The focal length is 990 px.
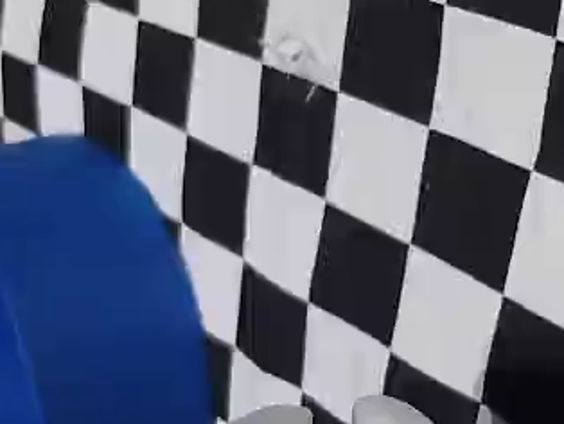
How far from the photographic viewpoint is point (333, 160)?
0.170 m

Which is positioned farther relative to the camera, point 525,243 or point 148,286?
point 148,286

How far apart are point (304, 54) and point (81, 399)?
7.9 cm

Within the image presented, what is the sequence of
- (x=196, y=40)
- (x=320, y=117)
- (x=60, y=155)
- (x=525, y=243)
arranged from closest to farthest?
1. (x=525, y=243)
2. (x=320, y=117)
3. (x=196, y=40)
4. (x=60, y=155)

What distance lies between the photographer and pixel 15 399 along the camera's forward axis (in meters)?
0.275

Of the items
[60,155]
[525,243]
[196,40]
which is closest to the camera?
[525,243]

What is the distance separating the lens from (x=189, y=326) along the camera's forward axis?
0.205 meters

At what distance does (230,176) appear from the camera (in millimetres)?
191

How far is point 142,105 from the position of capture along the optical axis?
8.21 inches

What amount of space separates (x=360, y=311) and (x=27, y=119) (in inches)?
4.59

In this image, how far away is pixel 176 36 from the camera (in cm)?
19.5

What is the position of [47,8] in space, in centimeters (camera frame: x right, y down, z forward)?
(-5.7, -5.0, 23.1)

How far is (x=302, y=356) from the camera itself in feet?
0.611

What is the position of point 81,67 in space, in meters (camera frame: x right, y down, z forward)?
(-0.046, -0.034, 0.224)

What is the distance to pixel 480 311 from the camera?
0.500 ft

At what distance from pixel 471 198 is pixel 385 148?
0.018 meters

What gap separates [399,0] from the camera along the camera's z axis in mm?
151

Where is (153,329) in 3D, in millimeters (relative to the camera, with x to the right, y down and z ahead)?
(-26, 24, 199)

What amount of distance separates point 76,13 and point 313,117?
0.260 feet

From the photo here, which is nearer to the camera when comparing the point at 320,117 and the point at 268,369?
the point at 320,117

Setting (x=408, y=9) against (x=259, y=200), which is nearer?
(x=408, y=9)

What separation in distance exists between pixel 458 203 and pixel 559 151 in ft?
0.069

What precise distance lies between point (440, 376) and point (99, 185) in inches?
3.47
